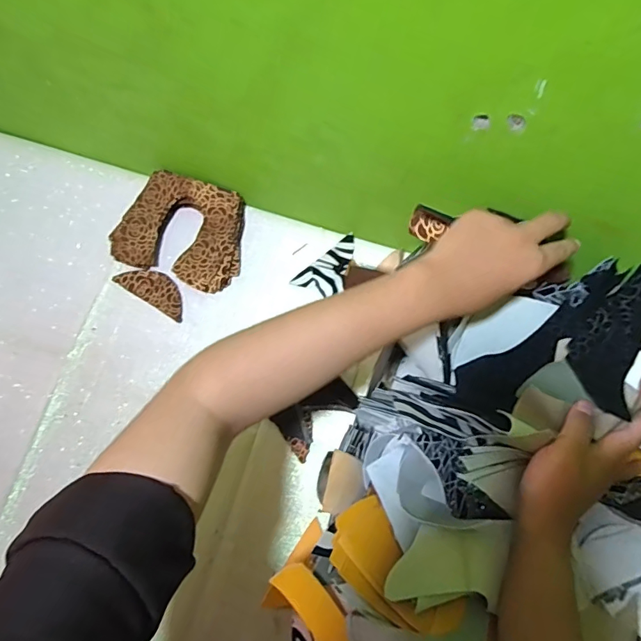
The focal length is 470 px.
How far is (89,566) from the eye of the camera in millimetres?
236

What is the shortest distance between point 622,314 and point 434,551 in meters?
0.24

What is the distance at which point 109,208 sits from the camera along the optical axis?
64.4 centimetres

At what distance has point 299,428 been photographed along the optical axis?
22.01 inches

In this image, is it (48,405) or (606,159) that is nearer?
(606,159)

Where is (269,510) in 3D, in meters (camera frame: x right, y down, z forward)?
(-0.059, 0.219, 0.539)

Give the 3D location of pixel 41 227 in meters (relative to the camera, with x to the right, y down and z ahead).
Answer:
(-0.395, -0.132, 0.661)

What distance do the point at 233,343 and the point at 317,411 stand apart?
9.71 inches

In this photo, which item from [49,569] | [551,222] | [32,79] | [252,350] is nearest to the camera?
[49,569]

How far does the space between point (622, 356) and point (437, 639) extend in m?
0.26

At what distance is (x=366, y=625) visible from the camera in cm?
38.0

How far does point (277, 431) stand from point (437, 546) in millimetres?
244

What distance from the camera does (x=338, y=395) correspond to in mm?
566

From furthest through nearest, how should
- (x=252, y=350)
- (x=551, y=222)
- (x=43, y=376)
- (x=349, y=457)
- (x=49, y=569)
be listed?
(x=43, y=376)
(x=349, y=457)
(x=551, y=222)
(x=252, y=350)
(x=49, y=569)

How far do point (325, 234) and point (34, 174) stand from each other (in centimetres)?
43.1

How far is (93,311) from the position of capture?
0.61 metres

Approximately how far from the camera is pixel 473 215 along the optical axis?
0.37 metres

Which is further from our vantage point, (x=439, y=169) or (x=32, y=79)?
(x=32, y=79)

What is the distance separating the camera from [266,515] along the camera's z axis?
21.20 inches

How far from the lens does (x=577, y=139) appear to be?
34.5cm

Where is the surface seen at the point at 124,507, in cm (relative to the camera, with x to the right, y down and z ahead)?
(-10.9, 10.4, 26.0)

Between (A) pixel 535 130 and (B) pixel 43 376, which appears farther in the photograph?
(B) pixel 43 376

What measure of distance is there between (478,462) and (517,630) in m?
0.12
